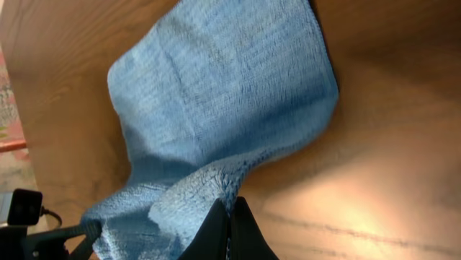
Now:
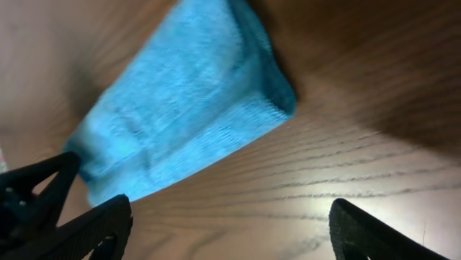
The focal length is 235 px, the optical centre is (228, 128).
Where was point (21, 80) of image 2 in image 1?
[45, 18]
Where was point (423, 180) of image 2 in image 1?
[418, 113]
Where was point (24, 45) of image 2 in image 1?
out of view
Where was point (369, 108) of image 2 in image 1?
[384, 49]
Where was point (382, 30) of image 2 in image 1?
out of view
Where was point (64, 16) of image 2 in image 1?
out of view
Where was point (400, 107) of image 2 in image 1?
[411, 48]
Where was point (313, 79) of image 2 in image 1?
[339, 21]
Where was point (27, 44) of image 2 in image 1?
out of view
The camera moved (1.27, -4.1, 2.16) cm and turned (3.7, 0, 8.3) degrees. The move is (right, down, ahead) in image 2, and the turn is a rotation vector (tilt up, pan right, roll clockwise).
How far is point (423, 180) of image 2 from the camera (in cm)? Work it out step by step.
In image 1: (418, 113)
Lens distortion: small
Without the rotation = (418, 113) rotated by (-3.7, 0, -8.3) degrees = (414, 101)
Shift in y = 101 - 180 = -79 px
Pixels from centre = 101 - 128 = -27 px
Depth = (focal length × move down - pixels from centre × move ahead) / shift = (235 × (-4.1) - (-27) × 2.16) / (-79) = (-963.5 - (-58.32)) / (-79) = -905.18 / (-79) = 11.5 cm
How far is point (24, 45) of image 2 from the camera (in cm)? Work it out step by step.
In image 1: out of view, so can't triangulate
Estimated depth ≈ 41.2 cm
